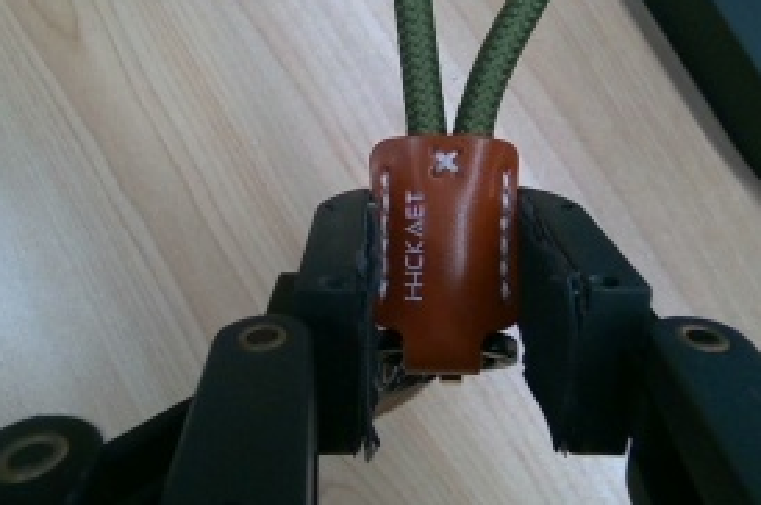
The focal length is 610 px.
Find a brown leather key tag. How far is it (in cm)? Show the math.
Location: (440, 176)
Edge pixels: (444, 137), (444, 373)
Size in pixels = 373 − 137 = 236 px
True size ≈ 3.6 cm
Distance = focal length × true size ÷ size in pixels = 610 × 3.6 ÷ 236 = 9.3 cm
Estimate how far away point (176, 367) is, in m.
0.192
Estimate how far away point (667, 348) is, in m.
0.067
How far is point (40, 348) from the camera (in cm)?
19.1
